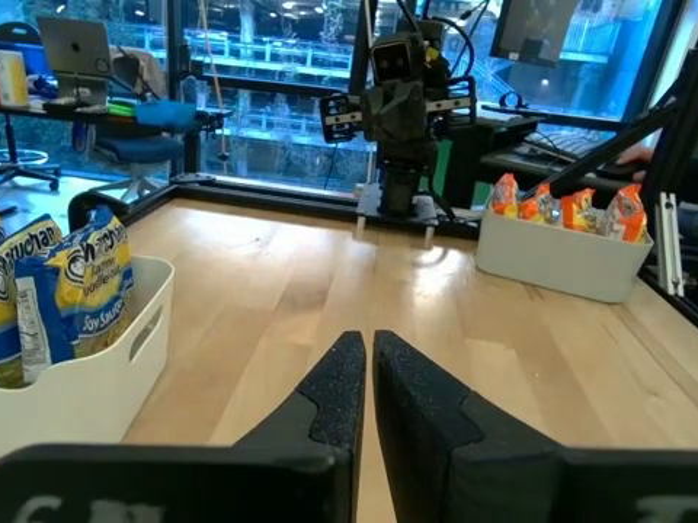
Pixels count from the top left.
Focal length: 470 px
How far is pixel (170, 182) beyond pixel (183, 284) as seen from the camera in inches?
around 11 in
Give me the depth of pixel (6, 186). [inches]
around 124 in
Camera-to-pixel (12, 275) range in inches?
around 10 in
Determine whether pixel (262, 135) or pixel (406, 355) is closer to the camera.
pixel (406, 355)
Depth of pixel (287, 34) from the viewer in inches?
around 128 in
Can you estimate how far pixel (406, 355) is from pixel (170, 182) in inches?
around 30 in
